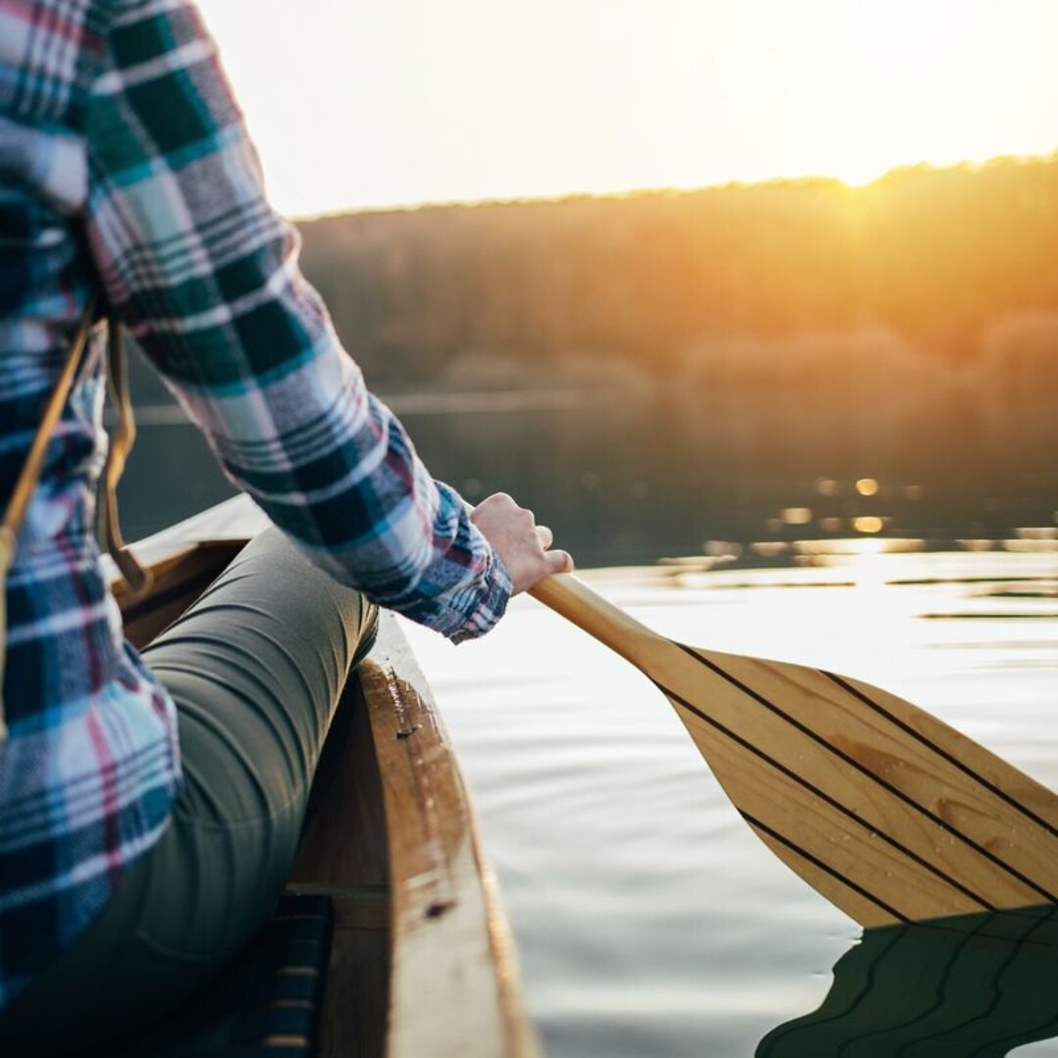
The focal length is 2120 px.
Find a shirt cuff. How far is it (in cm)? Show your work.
Position in the image: (486, 603)
Edges: (462, 642), (505, 564)
Apparent size = sqrt((505 - 462)**2 + (642 - 564)**2) = 89 px
Actual size ~ 7.0 cm
Depth = focal length * actual size / apparent size = 2120 * 7.0 / 89 = 166.7 cm
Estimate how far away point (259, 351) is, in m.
1.341
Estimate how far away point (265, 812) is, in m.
1.432
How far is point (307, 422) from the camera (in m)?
1.373
